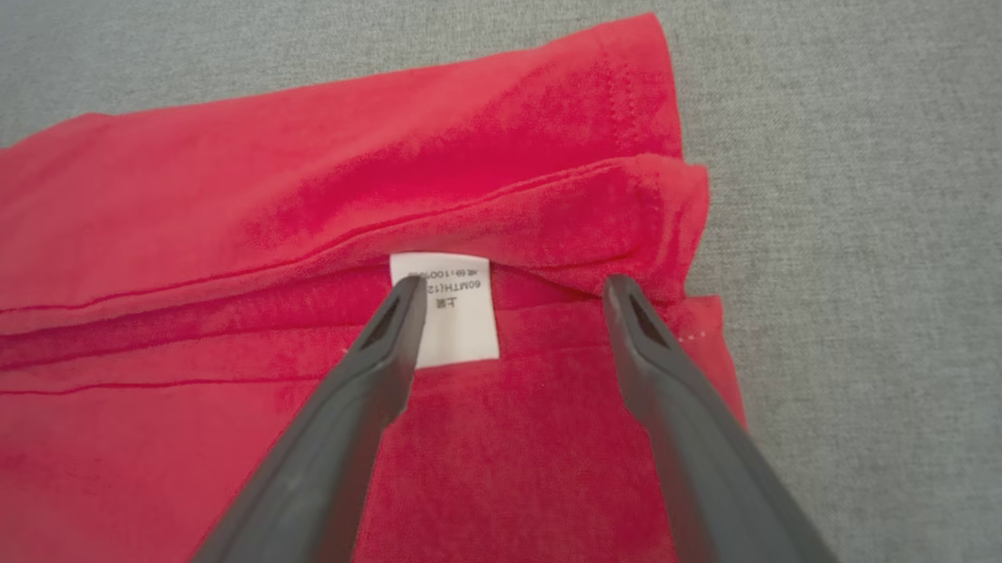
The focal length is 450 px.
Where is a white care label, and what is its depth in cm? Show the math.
Position in the image: (460, 336)
Edges: (438, 253), (450, 363)
Size in the image = sqrt((450 - 438)^2 + (363 - 253)^2) = 111 px
Physical size ≈ 2.8 cm
Distance = focal length * physical size / size in the image = 450 * 2.8 / 111 = 11.4 cm
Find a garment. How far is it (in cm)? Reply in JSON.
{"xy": [177, 238], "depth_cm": 11.8}
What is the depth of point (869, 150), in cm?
12.2
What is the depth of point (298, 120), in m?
0.13
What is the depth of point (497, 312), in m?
0.12
